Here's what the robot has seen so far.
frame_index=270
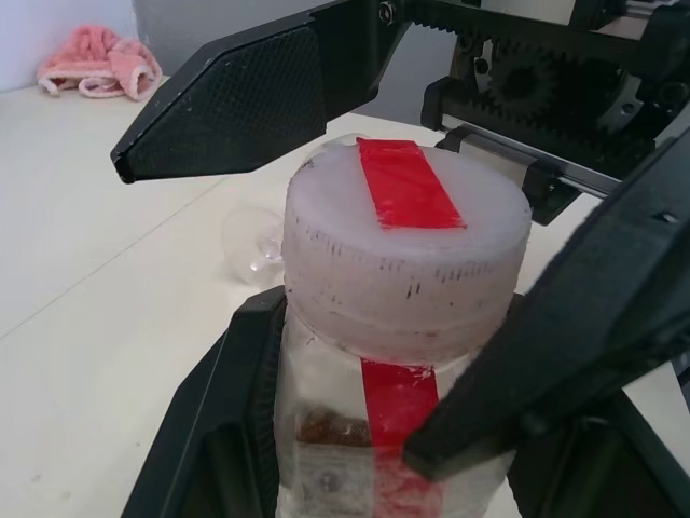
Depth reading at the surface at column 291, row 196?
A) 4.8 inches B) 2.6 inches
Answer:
B
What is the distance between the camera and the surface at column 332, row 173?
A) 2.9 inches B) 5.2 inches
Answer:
A
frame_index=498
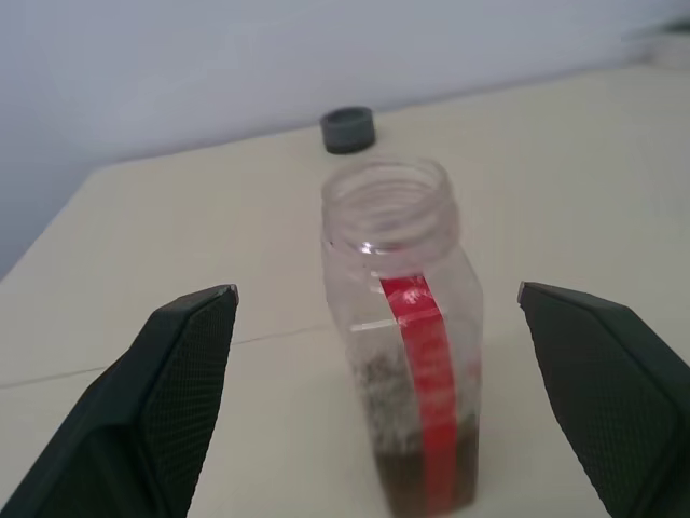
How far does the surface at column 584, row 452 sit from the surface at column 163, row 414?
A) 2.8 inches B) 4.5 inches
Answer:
A
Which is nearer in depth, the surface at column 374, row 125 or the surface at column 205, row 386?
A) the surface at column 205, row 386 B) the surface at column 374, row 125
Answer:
A
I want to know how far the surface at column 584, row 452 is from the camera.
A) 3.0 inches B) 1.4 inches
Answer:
A
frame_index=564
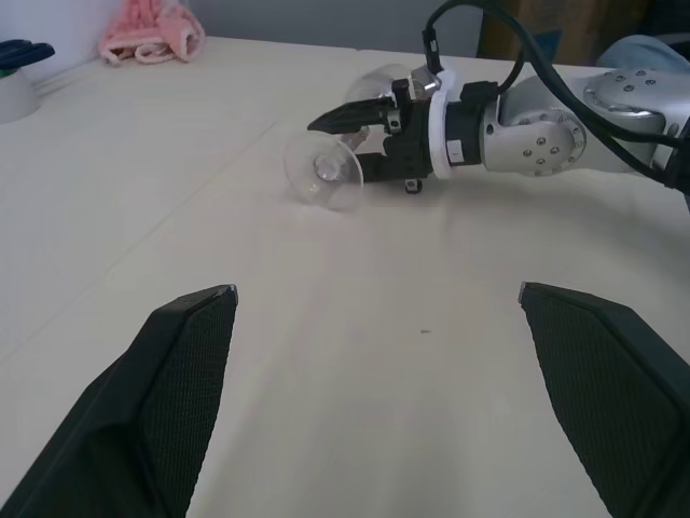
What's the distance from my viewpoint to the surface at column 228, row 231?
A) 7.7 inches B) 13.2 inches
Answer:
B
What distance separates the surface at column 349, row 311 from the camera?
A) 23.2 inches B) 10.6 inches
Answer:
B
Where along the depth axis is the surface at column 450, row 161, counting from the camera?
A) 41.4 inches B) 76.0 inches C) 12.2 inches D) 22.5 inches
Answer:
C
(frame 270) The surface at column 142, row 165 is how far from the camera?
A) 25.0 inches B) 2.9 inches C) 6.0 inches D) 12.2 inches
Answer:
B
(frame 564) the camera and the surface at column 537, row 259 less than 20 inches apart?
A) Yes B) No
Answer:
A
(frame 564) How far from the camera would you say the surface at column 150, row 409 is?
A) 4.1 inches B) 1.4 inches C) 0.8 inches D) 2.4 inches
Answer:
D
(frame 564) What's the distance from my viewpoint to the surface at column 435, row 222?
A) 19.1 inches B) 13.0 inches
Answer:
B
